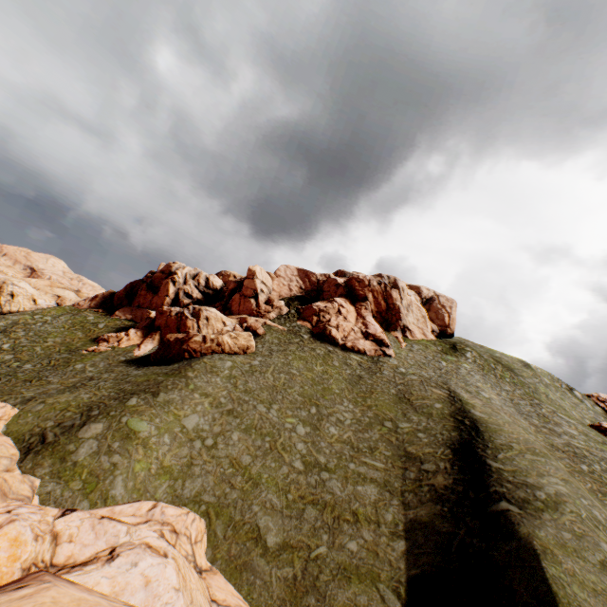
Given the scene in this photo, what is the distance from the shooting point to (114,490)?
1691 centimetres

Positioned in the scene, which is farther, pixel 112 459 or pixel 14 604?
pixel 112 459

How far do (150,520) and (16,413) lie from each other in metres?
14.5

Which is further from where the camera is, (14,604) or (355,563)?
(355,563)

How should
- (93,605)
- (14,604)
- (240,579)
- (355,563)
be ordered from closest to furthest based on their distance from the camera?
(14,604) → (93,605) → (240,579) → (355,563)

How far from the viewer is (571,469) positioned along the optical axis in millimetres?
27922

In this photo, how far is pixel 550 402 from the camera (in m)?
44.7

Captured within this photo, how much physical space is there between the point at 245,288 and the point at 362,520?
38180 millimetres

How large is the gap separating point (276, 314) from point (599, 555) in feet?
133

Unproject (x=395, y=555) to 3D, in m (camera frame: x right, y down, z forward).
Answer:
(4.88, 13.27, 16.00)

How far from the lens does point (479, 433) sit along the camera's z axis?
82.8ft

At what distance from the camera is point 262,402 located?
2786cm

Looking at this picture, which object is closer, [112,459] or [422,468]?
[112,459]

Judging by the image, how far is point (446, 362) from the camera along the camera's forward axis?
4681cm

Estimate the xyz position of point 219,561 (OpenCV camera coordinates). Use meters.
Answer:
(-4.17, 12.84, 15.08)

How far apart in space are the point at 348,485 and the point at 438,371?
2674 cm

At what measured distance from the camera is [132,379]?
27297 mm

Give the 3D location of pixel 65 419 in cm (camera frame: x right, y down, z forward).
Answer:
(-1633, 799, 2086)

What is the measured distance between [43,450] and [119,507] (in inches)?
258

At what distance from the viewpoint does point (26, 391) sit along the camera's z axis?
25141 millimetres

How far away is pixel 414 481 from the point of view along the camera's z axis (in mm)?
21109

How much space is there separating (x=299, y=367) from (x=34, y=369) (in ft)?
88.5

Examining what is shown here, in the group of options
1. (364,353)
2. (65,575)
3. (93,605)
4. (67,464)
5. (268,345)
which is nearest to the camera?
(93,605)
